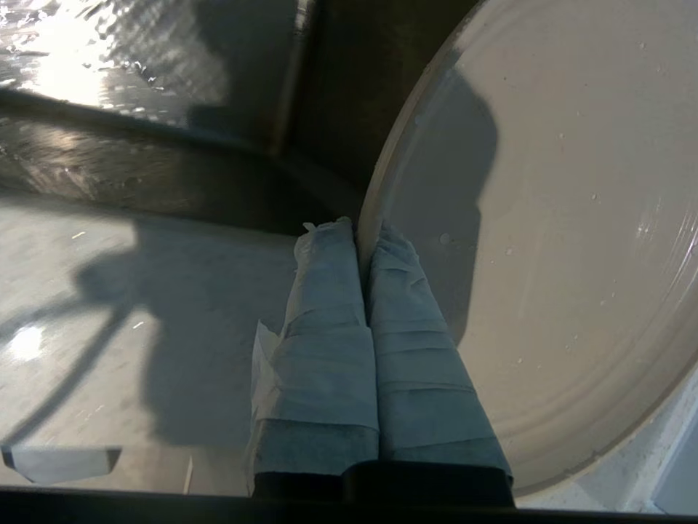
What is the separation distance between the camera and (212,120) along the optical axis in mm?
360

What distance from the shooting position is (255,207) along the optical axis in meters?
0.24

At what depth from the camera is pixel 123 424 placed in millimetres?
189

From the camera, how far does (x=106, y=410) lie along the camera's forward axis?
18.5 centimetres

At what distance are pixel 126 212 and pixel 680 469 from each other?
0.33 metres

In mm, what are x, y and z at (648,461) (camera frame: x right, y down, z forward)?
(174, 116, 285)

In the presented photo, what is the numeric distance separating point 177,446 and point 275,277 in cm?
8.8

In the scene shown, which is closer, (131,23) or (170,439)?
(170,439)

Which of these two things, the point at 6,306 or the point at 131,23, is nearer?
the point at 6,306

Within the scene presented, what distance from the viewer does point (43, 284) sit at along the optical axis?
0.531 feet

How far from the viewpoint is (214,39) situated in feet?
1.14

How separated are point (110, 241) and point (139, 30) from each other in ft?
0.75

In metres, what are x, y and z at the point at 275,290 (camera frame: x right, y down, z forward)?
(-0.032, 0.012, 0.200)

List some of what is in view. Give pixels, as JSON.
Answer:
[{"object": "wet plate", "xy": [586, 217]}]

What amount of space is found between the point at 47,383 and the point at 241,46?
0.938 ft

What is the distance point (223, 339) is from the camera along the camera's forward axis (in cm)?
19.8

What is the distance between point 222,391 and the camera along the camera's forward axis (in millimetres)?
204
